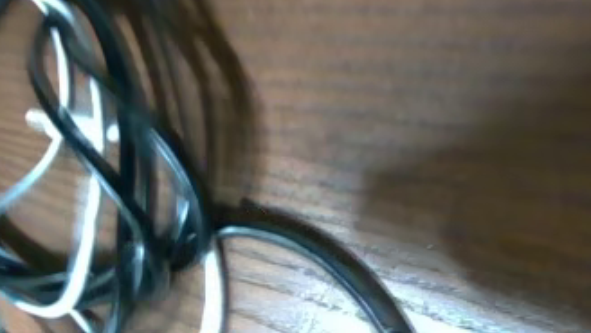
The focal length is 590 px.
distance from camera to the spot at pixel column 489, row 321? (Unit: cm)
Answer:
11.4
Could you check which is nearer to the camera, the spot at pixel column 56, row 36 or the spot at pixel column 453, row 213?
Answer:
spot at pixel column 453, row 213
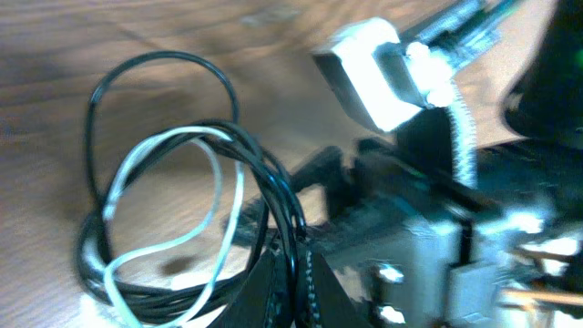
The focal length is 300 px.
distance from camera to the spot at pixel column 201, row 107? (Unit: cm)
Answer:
26.4
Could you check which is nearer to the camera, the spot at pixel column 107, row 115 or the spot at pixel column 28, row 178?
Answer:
spot at pixel column 28, row 178
